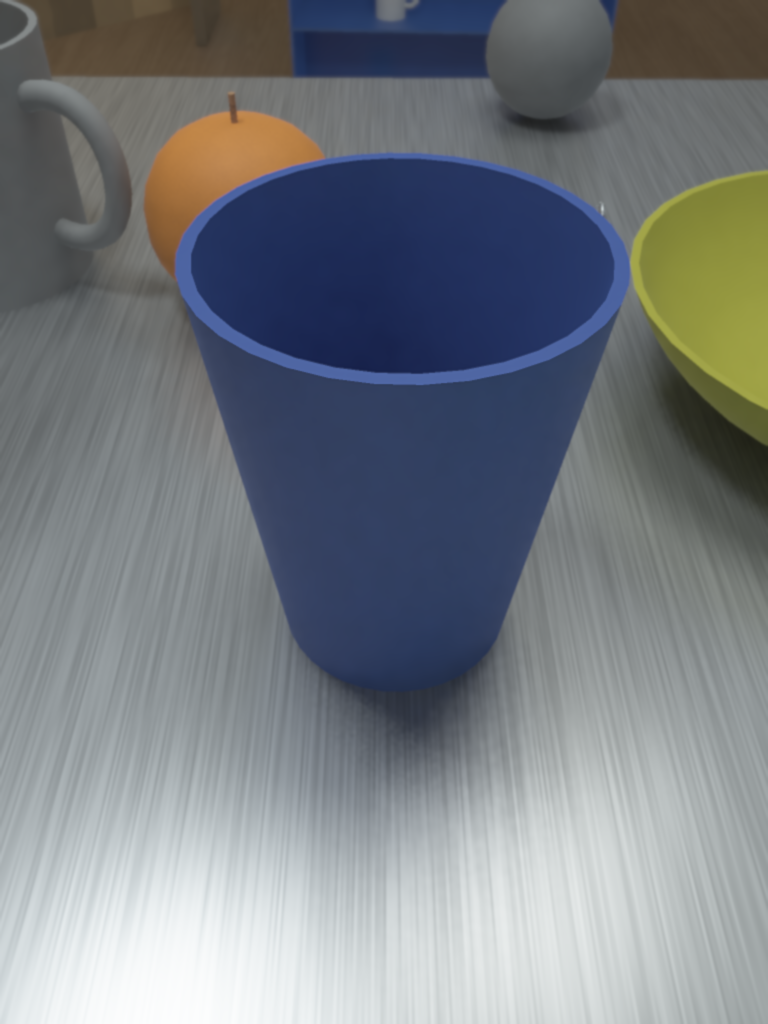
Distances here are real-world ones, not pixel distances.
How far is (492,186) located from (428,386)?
0.082m

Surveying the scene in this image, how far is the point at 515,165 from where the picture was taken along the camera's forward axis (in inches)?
18.06

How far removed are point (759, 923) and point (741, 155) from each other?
1.323 ft

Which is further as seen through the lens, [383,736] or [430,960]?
[383,736]

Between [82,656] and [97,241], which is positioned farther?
[97,241]

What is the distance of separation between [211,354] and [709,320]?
0.237 meters

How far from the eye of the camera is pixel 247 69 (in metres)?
2.567

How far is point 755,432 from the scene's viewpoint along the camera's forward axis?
0.879ft

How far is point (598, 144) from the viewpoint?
47.7cm

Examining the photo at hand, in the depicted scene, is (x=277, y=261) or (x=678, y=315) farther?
(x=678, y=315)

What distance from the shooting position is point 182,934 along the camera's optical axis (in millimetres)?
192

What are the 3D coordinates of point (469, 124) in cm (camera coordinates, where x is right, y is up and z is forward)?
(4.7, 21.4, 49.5)

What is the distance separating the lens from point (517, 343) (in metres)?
0.221

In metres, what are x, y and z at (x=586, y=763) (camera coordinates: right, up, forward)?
(0.050, -0.062, 0.221)

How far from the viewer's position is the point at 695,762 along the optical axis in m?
0.221

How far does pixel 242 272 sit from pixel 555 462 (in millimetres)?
82

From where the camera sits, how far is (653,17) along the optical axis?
291.4 cm
